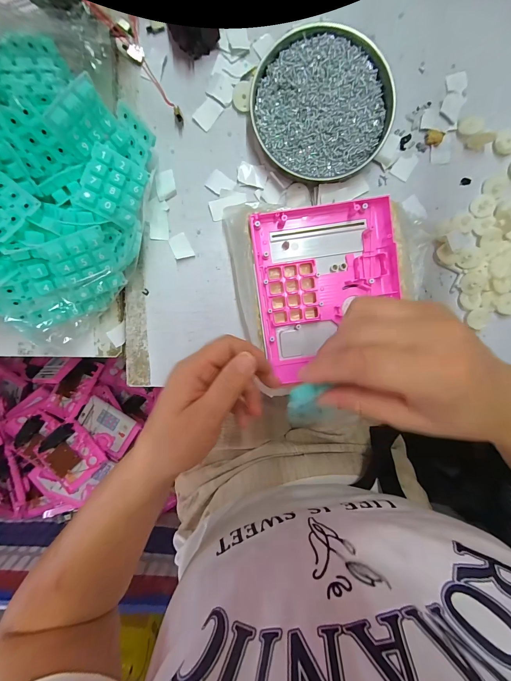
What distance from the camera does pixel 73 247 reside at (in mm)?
231

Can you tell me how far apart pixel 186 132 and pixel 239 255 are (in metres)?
0.15

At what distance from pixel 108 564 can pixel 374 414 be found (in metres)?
0.27

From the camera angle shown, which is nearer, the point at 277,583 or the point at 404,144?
the point at 277,583

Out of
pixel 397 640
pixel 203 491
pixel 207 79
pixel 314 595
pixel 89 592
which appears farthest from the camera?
pixel 203 491

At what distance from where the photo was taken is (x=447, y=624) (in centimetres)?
15.4

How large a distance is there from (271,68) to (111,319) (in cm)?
29.5

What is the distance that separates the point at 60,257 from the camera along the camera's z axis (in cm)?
22.6

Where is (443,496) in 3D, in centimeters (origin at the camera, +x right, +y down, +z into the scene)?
(46.0, 38.2, 68.0)

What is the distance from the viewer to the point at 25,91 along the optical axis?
0.730ft

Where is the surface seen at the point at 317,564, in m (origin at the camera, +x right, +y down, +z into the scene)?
(0.039, 0.142, 0.176)

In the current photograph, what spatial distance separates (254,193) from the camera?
0.972 ft

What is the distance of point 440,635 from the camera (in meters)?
0.14

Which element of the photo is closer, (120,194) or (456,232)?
(120,194)

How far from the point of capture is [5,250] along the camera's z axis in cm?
21.4

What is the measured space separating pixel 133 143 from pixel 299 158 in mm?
161

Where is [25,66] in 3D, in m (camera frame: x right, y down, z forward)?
(-0.185, -0.221, 0.224)

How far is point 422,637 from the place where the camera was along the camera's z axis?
138 millimetres

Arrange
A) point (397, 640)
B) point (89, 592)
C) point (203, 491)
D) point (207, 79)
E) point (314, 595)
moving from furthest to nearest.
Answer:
point (203, 491) > point (207, 79) > point (89, 592) > point (314, 595) > point (397, 640)

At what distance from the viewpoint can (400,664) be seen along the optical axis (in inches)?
5.04

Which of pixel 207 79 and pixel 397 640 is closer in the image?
pixel 397 640

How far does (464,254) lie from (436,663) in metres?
0.33

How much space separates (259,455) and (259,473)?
2.3cm
